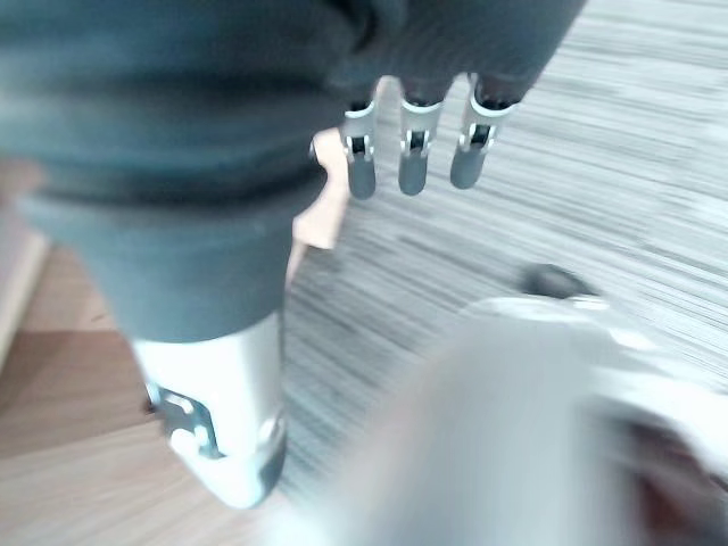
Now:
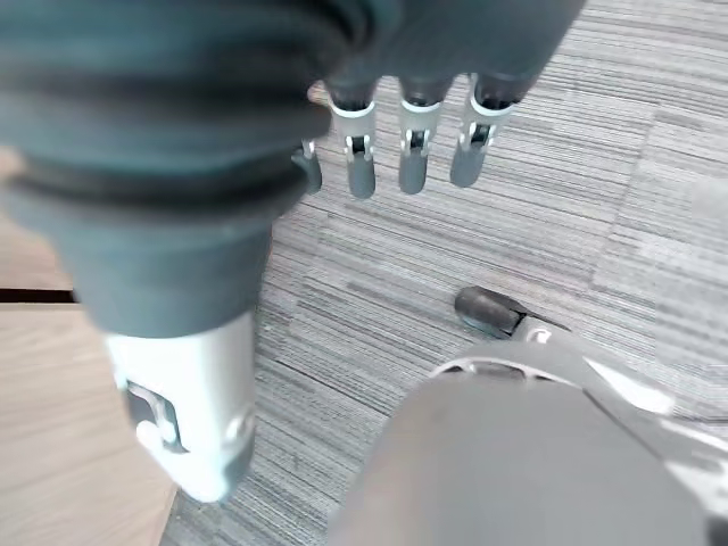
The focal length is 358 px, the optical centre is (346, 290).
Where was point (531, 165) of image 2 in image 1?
[589, 128]
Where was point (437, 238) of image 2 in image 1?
[489, 195]
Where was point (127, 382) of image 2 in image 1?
on the gripper
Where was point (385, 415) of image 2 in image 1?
[422, 358]
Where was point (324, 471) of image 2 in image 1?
[360, 405]
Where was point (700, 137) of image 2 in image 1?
out of view
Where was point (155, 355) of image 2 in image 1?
on the gripper
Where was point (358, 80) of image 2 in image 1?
on the gripper
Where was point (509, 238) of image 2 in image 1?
[560, 196]
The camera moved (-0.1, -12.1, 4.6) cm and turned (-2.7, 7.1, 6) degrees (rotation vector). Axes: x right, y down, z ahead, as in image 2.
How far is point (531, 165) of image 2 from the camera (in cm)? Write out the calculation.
Match in image 1: (589, 128)
Lens distortion: small
With the camera's turn undone = (589, 128) rotated by (2.7, -7.1, -6) degrees = (516, 98)
Parallax in y = 98 - 165 = -67 px
Pixels from centre = 98 - 290 = -192 px
Depth = (focal length · move down - pixels from centre · move ahead) / parallax = (358 · (-12.1) - (-192) · 4.6) / (-67) = (-4331.8 - (-883.2)) / (-67) = -3448.6 / (-67) = 51.5 cm
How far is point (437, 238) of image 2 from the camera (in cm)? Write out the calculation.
Match in image 1: (489, 195)
Lens distortion: small
With the camera's turn undone = (489, 195) rotated by (2.7, -7.1, -6) degrees = (430, 169)
Parallax in y = 169 - 238 = -69 px
Pixels from centre = 169 - 290 = -121 px
Depth = (focal length · move down - pixels from centre · move ahead) / parallax = (358 · (-12.1) - (-121) · 4.6) / (-69) = (-4331.8 - (-556.6)) / (-69) = -3775.2 / (-69) = 54.7 cm
